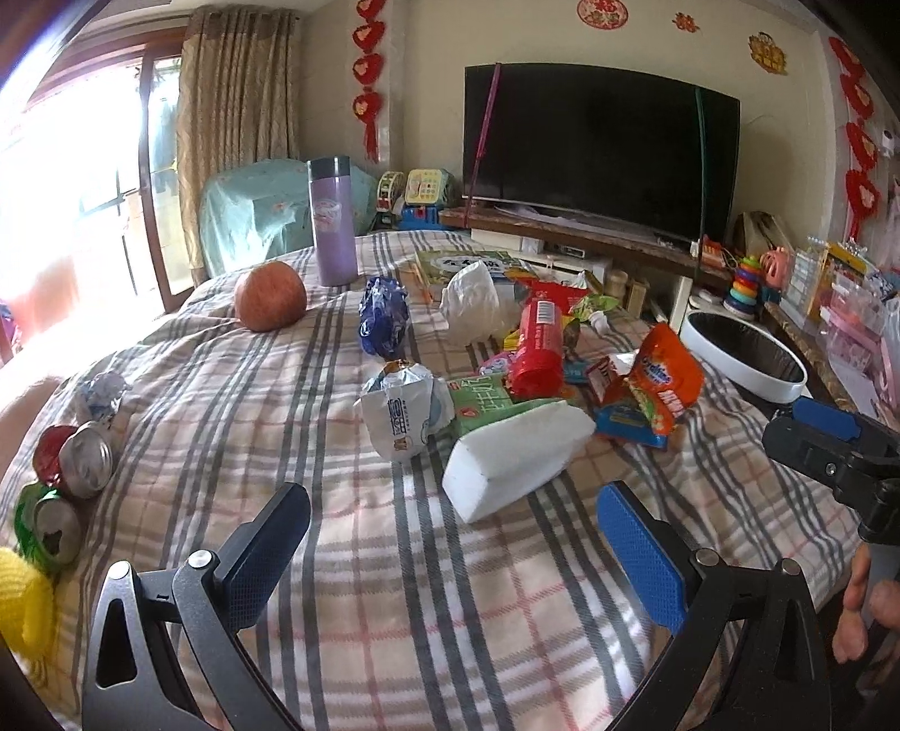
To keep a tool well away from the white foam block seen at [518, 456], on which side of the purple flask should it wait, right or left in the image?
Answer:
left
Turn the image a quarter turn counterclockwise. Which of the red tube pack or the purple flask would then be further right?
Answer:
the red tube pack
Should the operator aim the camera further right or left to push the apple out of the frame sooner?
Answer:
right
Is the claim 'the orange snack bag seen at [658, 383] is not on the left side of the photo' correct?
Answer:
yes
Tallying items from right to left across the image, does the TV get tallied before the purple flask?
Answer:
yes
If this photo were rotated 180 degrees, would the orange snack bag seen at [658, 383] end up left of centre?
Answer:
yes
